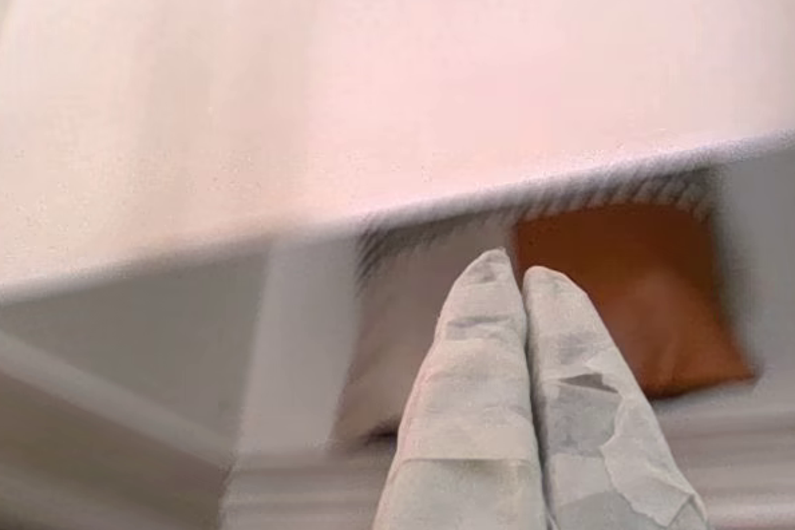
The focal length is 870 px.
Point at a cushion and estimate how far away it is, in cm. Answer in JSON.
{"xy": [645, 292], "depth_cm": 81.9}
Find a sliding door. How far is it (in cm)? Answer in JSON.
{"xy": [505, 30], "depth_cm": 54.6}
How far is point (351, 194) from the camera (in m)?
0.546
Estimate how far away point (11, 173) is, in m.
0.723
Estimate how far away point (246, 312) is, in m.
1.130
